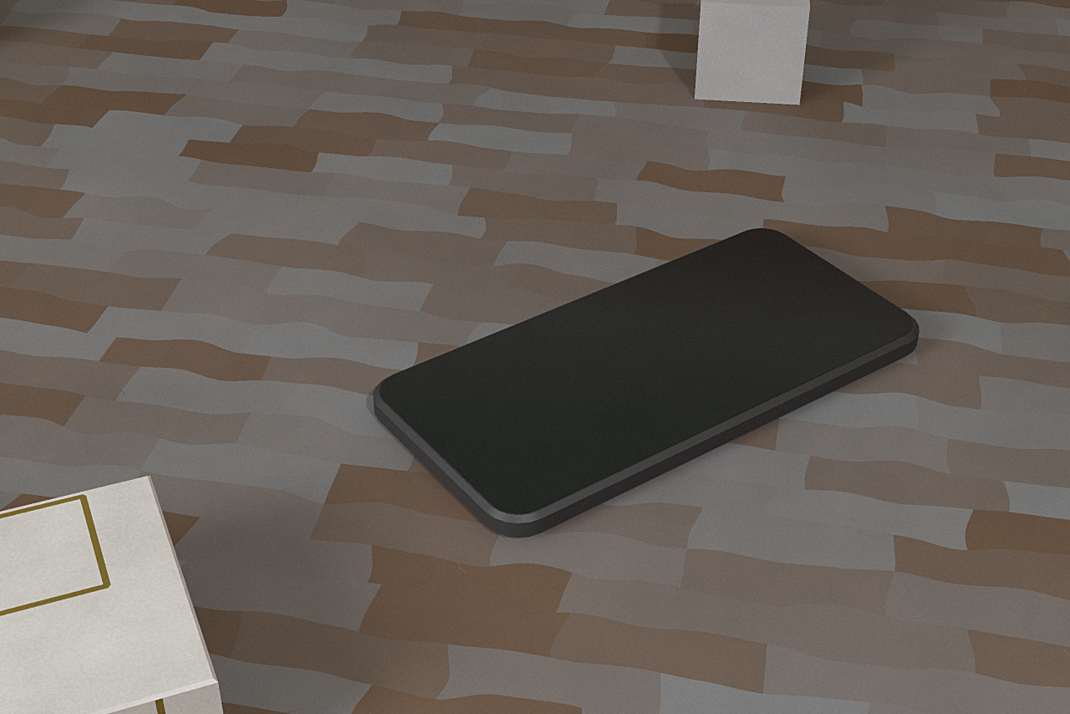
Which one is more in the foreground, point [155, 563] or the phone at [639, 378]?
Point [155, 563]

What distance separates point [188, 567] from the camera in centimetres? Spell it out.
Forty-three centimetres

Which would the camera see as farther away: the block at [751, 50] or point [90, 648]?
The block at [751, 50]

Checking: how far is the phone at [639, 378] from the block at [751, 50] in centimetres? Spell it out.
Twenty centimetres

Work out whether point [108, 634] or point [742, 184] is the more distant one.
Point [742, 184]

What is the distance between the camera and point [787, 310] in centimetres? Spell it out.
Fifty-one centimetres

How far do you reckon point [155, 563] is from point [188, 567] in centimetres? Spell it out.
Four centimetres

